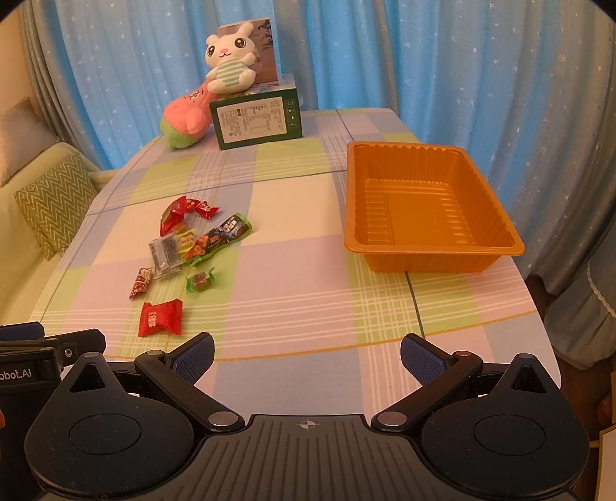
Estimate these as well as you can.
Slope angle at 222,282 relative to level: 0 deg
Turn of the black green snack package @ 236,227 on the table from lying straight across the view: 43 deg
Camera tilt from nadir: 45 deg
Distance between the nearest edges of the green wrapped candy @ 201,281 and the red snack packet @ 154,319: 2.1 centimetres
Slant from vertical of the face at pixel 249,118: 3 deg
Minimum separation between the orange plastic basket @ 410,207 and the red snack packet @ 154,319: 20.2 centimetres
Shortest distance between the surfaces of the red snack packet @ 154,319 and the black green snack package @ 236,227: 6.3 centimetres
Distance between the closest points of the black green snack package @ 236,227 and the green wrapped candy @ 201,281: 2.3 centimetres
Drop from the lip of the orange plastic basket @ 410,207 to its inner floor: 6.6 centimetres
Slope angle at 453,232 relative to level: 2 deg
